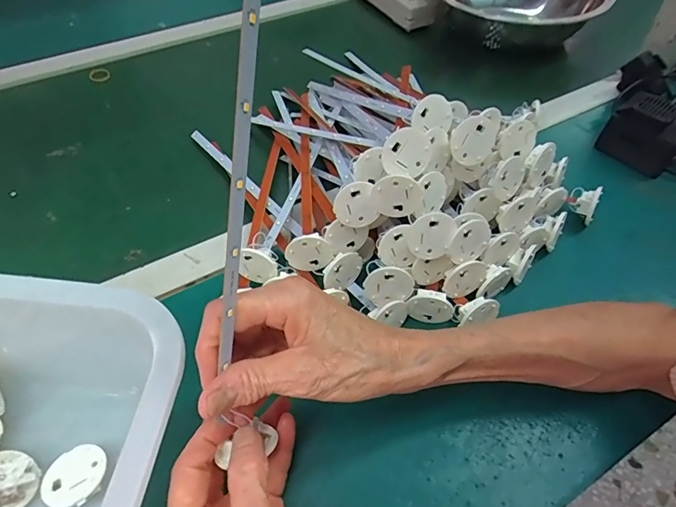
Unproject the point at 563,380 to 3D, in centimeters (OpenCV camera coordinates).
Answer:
(15.3, 8.6, 29.0)

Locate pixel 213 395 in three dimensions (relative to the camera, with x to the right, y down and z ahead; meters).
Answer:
(-0.063, 0.072, 0.221)

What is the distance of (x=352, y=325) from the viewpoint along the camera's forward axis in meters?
0.235

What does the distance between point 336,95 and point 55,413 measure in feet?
1.395

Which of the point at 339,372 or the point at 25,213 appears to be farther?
the point at 25,213

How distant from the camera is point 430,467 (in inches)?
11.83

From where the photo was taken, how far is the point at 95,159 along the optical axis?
51.7 cm

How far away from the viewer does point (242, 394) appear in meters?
0.227

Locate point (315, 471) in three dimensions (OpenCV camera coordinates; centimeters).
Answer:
(-1.6, 15.1, 29.8)

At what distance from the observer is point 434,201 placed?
1.162 ft

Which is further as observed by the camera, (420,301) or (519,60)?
(519,60)

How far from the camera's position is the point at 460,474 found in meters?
0.296

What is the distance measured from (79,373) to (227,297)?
17.8 centimetres

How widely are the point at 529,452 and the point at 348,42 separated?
1.924ft

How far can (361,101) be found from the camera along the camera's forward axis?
1.551 feet

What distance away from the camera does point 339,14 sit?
0.664 m

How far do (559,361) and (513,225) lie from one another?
0.146 m

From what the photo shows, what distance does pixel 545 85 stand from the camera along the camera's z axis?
66.9cm

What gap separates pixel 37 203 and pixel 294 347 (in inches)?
15.49

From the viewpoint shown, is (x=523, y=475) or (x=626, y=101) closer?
(x=523, y=475)

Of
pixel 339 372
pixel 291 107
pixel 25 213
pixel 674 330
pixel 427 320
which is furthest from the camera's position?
pixel 291 107

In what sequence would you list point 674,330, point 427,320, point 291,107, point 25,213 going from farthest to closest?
point 291,107, point 25,213, point 427,320, point 674,330

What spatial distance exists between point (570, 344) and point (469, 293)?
105 mm
